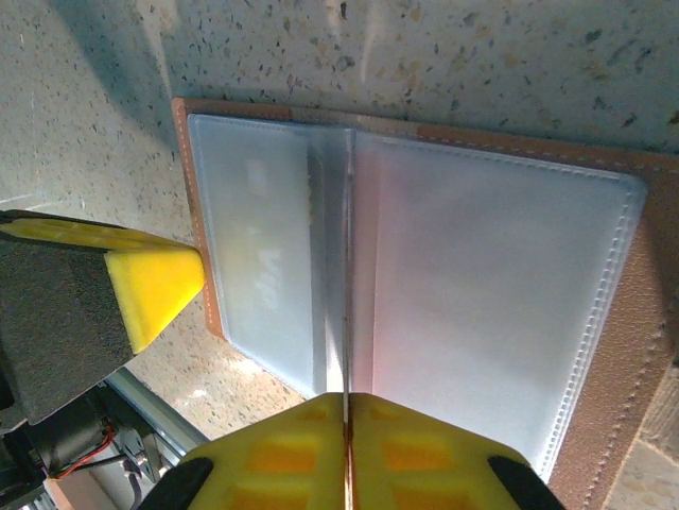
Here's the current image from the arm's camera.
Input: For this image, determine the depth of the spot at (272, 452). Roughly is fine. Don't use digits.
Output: Seventy millimetres.
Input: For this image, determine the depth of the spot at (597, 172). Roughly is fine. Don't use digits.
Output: Seventy-eight millimetres.
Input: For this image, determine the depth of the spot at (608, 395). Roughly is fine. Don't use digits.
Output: Eighty-eight millimetres.
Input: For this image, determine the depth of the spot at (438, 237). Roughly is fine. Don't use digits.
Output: One hundred one millimetres.
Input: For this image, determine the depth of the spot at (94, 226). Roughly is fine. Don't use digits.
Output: One hundred fifty-seven millimetres.
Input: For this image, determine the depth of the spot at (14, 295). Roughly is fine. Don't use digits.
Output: One hundred sixteen millimetres.
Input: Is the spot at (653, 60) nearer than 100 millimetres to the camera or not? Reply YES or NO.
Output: YES.
